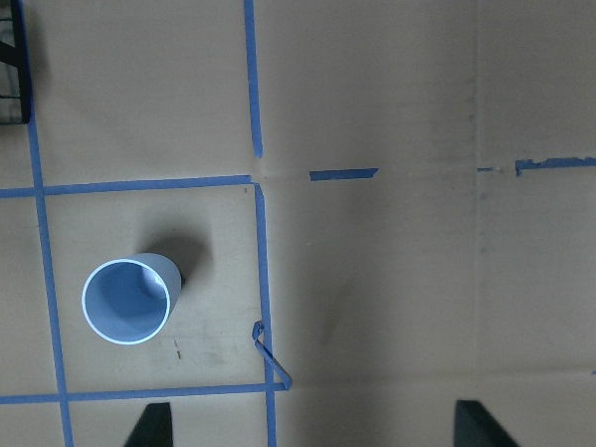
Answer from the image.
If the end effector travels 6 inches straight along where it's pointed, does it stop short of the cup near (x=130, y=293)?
yes
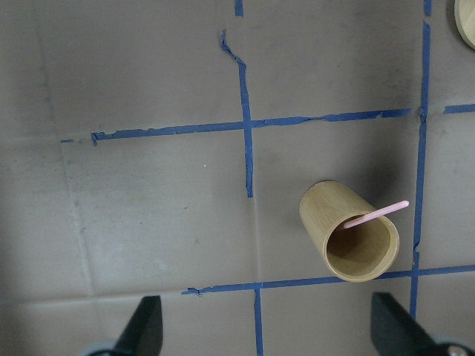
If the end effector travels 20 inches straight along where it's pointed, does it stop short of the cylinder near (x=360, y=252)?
no
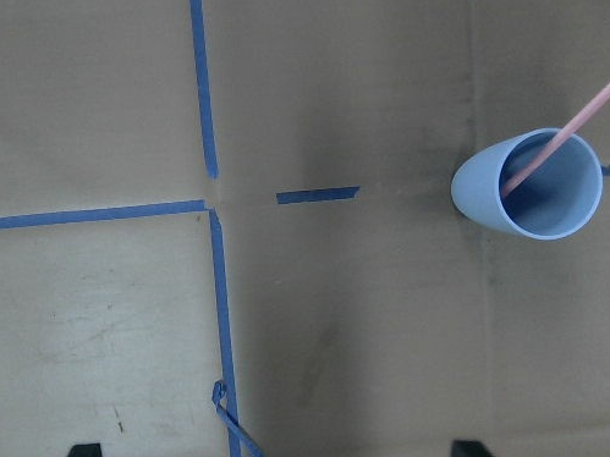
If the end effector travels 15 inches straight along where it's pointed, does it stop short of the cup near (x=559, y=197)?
no
